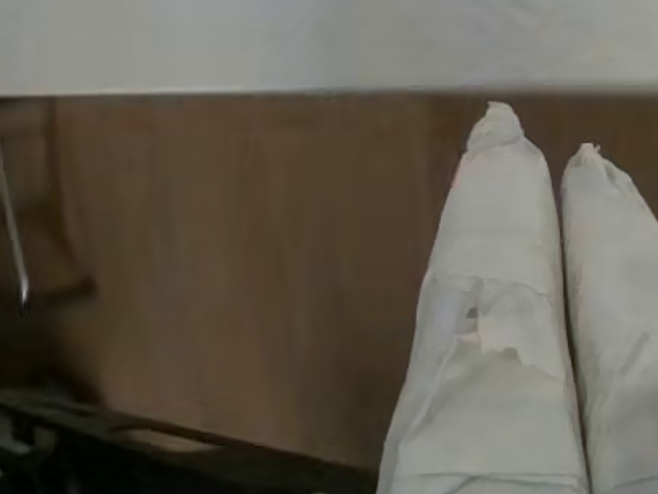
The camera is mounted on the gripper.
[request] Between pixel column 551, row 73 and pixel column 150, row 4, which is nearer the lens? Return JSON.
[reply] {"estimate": "pixel column 551, row 73"}
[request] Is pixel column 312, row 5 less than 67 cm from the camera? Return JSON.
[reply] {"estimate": true}
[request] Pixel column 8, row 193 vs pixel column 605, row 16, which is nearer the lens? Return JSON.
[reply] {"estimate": "pixel column 605, row 16"}
